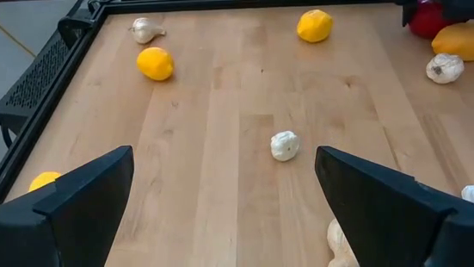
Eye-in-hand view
(1) Which of the whitish garlic bulb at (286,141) or the yellow lemon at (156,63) has the larger y coordinate if y increases downward in the image?
Solution: the whitish garlic bulb
(2) If the arm must approach the whitish garlic bulb from the side without crossing over the yellow lemon in the image, should it come from the left or right?
Solution: right
(3) If the yellow lemon tows the whitish garlic bulb behind it, which way is the pair heading in the image, left or right?
Solution: left
